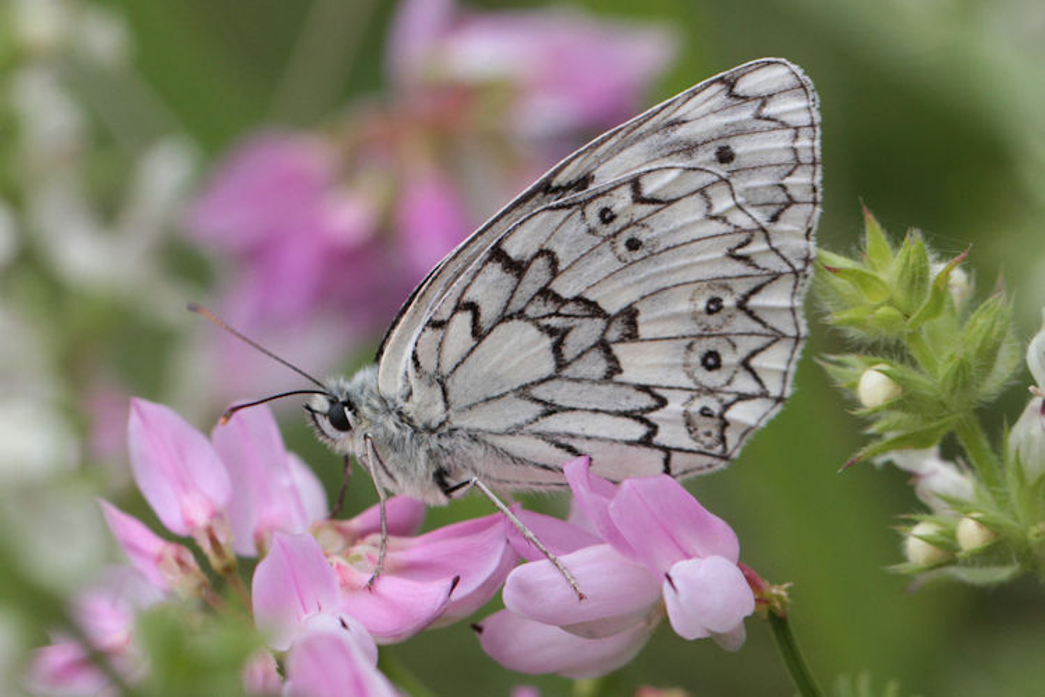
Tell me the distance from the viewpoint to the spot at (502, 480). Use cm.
About 13.0 cm.
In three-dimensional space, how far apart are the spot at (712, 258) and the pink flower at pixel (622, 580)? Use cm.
About 2.6 cm.
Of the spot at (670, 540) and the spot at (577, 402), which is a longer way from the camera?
The spot at (577, 402).
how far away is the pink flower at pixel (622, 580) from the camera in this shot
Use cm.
About 10.5 cm.
